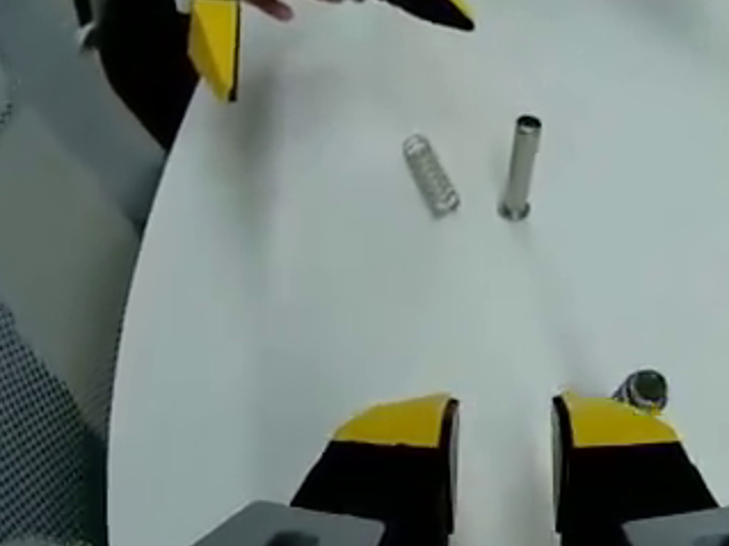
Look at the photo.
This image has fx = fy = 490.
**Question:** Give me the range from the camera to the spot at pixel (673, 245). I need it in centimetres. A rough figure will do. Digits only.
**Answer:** 22

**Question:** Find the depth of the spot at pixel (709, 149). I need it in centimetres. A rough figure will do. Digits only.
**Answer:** 26

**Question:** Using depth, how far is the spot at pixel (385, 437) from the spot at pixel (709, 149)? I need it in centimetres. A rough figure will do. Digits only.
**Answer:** 30

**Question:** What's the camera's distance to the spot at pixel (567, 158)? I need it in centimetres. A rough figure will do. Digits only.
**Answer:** 26

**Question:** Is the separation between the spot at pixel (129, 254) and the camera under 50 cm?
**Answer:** Yep

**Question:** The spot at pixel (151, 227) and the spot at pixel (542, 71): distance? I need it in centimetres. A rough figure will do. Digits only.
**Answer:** 29

